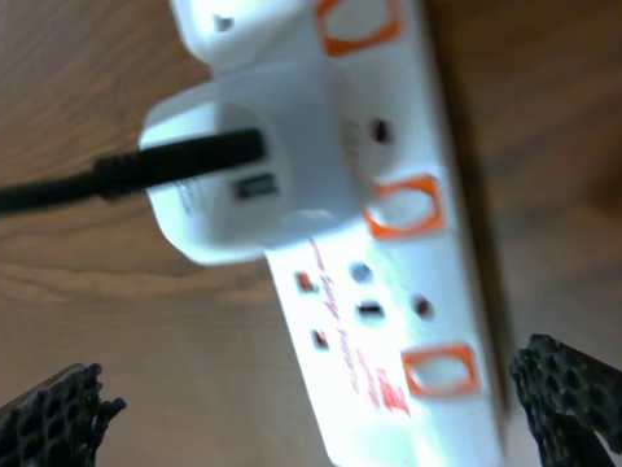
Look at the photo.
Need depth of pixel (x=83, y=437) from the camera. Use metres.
0.091 m.
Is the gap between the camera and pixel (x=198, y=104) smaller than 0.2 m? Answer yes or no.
Yes.
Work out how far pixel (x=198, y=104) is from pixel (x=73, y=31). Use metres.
0.147 m.
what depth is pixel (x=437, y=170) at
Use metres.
0.124 m.
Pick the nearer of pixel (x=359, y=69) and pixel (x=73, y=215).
Pixel (x=359, y=69).
